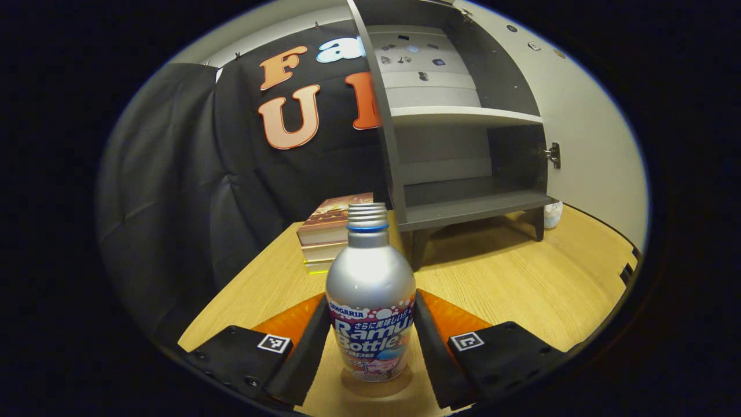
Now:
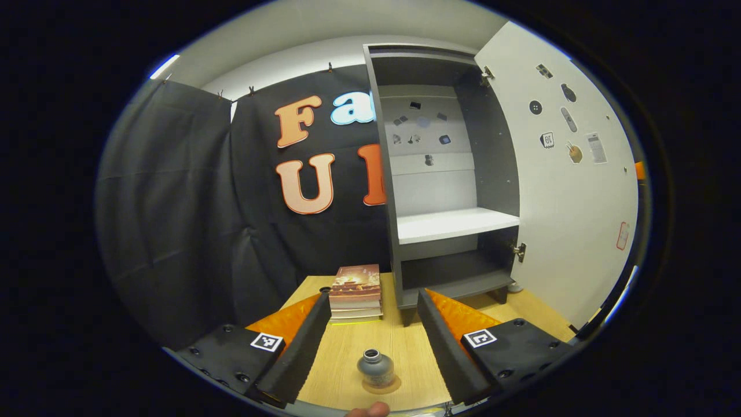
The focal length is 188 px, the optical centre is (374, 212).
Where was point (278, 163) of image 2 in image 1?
[260, 104]
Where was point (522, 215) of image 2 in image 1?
[542, 110]
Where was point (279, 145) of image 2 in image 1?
[262, 88]
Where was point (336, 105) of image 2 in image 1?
[322, 49]
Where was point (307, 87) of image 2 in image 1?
[292, 42]
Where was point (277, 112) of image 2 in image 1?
[261, 64]
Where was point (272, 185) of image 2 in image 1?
[255, 128]
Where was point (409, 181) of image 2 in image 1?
[403, 95]
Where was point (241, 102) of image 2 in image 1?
[226, 66]
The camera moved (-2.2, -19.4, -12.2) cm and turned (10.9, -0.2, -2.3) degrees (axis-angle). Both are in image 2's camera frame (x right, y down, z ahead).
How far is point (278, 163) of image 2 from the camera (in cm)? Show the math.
Same point in image 1: (260, 104)
Lens distortion: too large to triangulate
Depth ≈ 87.6 cm
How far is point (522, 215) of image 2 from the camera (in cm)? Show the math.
Same point in image 1: (542, 110)
Lens distortion: too large to triangulate
Depth ≈ 37.3 cm
